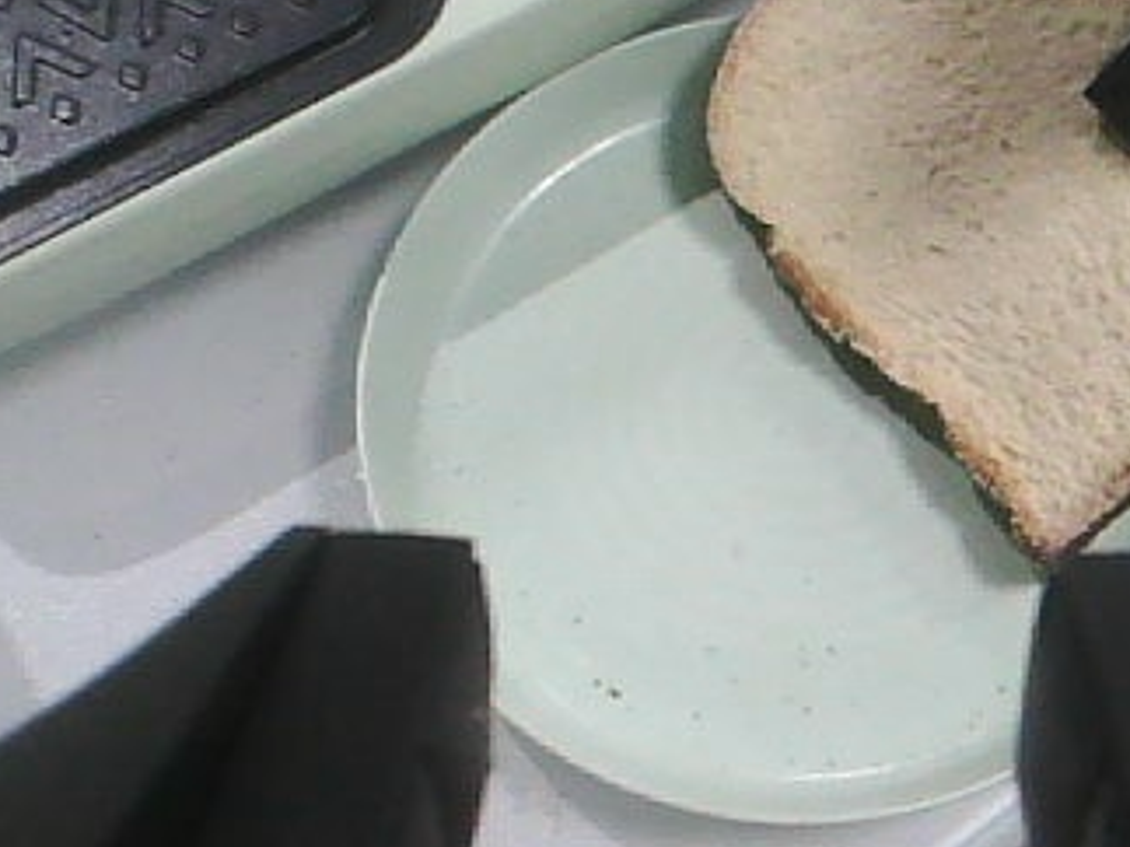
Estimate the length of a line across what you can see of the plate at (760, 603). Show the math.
Physical size ~ 16.6 cm
Edges: (476, 140), (858, 816)
Apparent size = sqrt((858 - 476)**2 + (816 - 140)**2) = 776 px
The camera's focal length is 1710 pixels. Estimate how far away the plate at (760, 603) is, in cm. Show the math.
Distance = focal length * physical size / apparent size = 1710 * 16.6 / 776 = 36.6 cm
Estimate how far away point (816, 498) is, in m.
0.366
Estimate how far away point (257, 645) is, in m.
0.094
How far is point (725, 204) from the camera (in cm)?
39.8
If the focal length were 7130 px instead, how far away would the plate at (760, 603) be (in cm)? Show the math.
Distance = focal length * physical size / apparent size = 7130 * 16.6 / 776 = 152.5 cm
